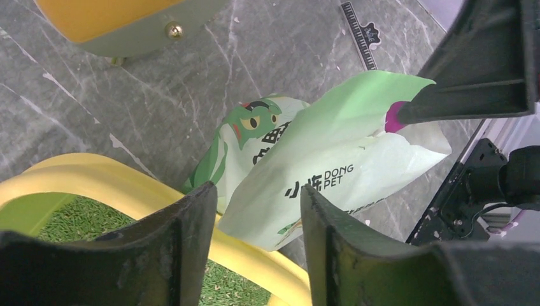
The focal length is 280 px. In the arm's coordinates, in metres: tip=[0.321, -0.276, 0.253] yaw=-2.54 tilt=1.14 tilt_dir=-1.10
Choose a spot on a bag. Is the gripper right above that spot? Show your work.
Bag: at (336, 153)
Spot straight below the gripper: (245, 193)
Gap right in the picture ≈ 0.061 m
Gap up in the picture ≈ 0.029 m
Picture right, in the arm's axes = (cos(yaw), sin(yaw)) = (cos(-2.54), sin(-2.54)) = (-0.824, -0.566)
Picture up, in the arm's axes = (-sin(yaw), cos(yaw)) = (0.566, -0.824)
Move = gap right × picture right + gap up × picture up = 0.061 × (-0.824, -0.566) + 0.029 × (0.566, -0.824) = (-0.034, -0.058) m
Target = tip + move = (0.321, -0.276) + (-0.034, -0.058) = (0.287, -0.334) m
Length of the move = √((-0.034)² + (-0.058)²) = 0.067 m
Lined up (within 0.02 m)? 0.067 ≥ 0.02, so no
